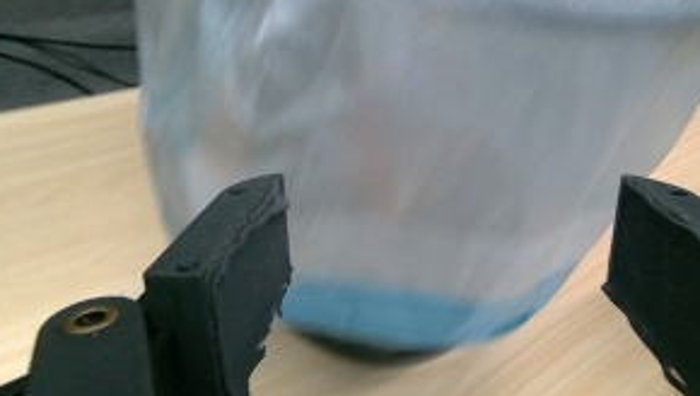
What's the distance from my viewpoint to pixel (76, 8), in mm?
roughly 1641 mm
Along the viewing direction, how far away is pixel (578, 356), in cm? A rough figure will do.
roughly 37 cm
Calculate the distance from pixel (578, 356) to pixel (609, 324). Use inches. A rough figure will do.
roughly 2 in
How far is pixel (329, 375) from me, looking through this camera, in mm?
roughly 346 mm
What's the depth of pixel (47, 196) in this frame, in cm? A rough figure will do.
roughly 42 cm
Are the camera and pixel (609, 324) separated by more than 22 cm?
yes
